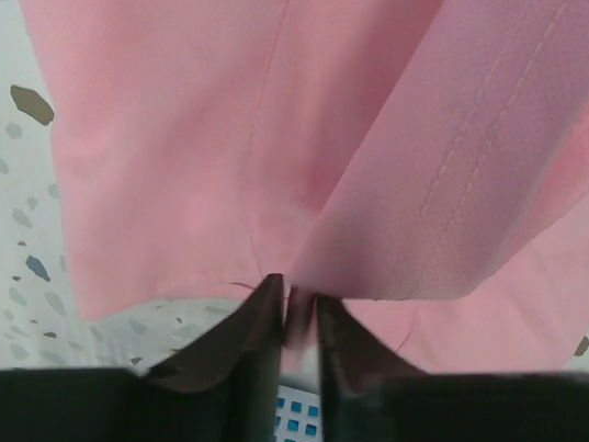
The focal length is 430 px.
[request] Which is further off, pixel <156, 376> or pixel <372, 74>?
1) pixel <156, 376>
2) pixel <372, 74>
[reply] 2
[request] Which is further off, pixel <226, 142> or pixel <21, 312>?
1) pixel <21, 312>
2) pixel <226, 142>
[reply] 1
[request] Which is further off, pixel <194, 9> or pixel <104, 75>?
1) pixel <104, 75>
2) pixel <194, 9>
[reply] 1
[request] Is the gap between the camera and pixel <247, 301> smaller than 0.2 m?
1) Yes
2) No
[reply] 1
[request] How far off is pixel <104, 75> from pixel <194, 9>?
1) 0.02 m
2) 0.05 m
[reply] 2
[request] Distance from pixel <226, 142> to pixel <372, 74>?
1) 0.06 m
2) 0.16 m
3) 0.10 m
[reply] 1
